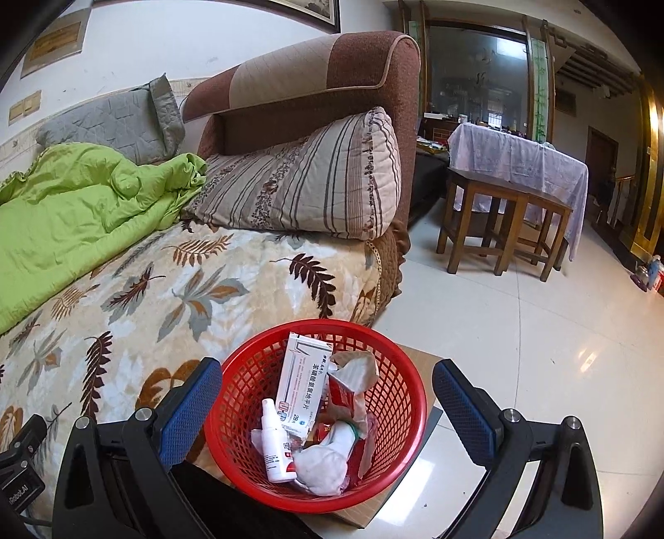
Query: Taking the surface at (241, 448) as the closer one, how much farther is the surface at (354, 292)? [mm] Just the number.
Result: 232
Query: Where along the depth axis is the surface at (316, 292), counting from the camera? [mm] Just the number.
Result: 388
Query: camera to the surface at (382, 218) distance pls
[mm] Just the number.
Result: 457
